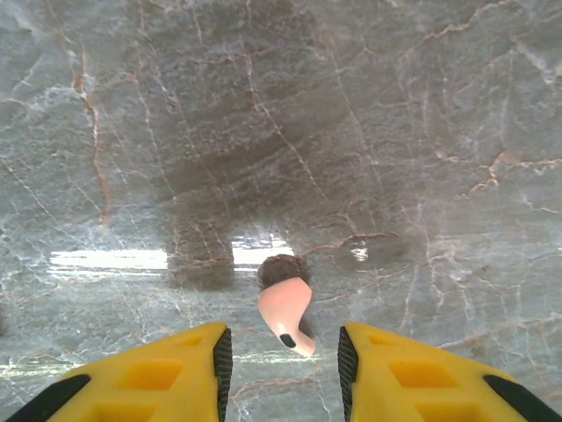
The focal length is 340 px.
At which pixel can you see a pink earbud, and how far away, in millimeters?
(285, 312), 101 millimeters

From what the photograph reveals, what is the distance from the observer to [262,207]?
95 mm

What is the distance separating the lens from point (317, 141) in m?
0.09

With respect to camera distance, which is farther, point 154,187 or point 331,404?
point 331,404

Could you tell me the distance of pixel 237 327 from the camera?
0.369 ft

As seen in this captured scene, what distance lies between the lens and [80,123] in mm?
81

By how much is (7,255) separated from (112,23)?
0.07m

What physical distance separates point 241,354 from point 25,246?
0.239 feet

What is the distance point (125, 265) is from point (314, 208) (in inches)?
2.24

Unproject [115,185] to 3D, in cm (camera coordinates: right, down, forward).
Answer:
(-4.4, -0.6, 8.8)

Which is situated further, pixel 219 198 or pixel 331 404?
pixel 331 404

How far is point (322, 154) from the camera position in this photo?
0.09 m

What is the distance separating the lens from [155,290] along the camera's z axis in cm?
10.3

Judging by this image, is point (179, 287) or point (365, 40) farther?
point (179, 287)

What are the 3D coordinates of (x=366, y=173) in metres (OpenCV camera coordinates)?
(0.023, -0.009, 0.094)

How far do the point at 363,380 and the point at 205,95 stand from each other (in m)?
0.07

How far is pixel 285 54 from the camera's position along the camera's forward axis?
80mm

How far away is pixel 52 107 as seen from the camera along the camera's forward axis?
0.260 feet
